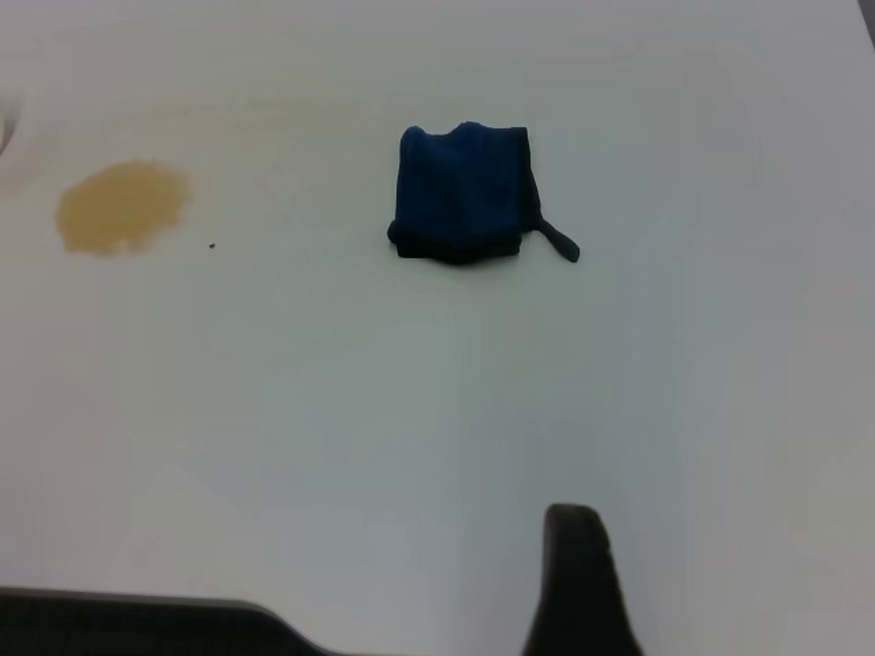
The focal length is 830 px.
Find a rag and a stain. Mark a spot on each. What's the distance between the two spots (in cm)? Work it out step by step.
Rag: at (461, 192), depth: about 58.5 cm
Stain: at (122, 205), depth: about 61.6 cm
Gap in the image plane: about 24.8 cm
Depth gap = 61.6 - 58.5 = 3.1 cm
Straight-line distance = sqrt(gap in the image plane^2 + depth gap^2) = sqrt(24.8^2 + 3.1^2) = 25.0 cm
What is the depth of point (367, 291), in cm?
57.4
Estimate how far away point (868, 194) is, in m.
0.618
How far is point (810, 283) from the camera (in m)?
0.575
